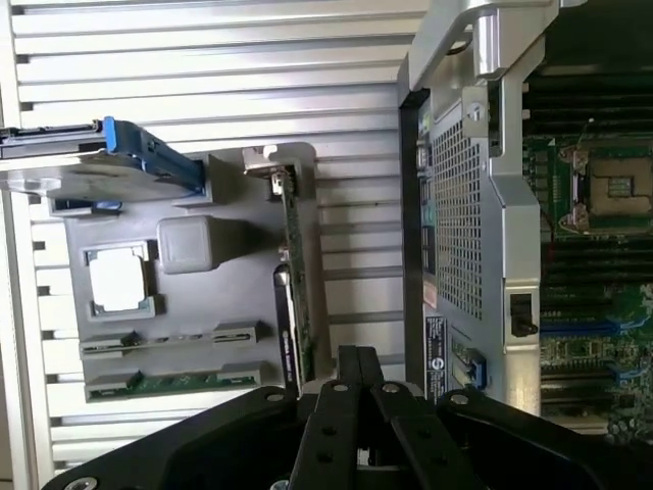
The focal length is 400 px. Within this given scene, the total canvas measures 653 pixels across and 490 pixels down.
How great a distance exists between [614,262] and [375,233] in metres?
0.201

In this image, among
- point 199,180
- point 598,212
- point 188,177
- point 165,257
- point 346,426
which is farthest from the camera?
point 598,212

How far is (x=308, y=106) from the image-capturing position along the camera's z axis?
13.76 inches

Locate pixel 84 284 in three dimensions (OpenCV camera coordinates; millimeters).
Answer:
(-210, 30, 347)

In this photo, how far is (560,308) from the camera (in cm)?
33.6

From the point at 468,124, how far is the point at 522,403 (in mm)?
135

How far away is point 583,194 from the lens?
32.8 cm

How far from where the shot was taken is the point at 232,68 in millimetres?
349

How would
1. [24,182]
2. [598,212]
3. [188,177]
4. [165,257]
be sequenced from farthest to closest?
[598,212] > [188,177] > [24,182] > [165,257]

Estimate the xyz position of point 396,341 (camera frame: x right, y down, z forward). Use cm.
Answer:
(6.3, 8.2, 36.0)

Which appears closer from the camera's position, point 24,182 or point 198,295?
point 24,182

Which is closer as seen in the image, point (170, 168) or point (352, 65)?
point (170, 168)

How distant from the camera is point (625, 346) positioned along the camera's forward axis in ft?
1.114

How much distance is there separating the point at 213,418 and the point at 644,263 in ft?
1.244

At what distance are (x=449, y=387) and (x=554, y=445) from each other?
0.885 ft

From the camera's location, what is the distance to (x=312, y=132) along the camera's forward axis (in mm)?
351

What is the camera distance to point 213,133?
13.82 inches

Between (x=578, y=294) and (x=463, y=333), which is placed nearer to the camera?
(x=463, y=333)

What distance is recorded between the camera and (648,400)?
1.125ft

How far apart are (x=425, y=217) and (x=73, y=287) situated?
30.8 centimetres

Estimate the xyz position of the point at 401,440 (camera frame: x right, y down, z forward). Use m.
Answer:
(0.016, 0.040, 0.083)

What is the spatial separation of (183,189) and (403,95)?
18.4 centimetres

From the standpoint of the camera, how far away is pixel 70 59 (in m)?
0.348
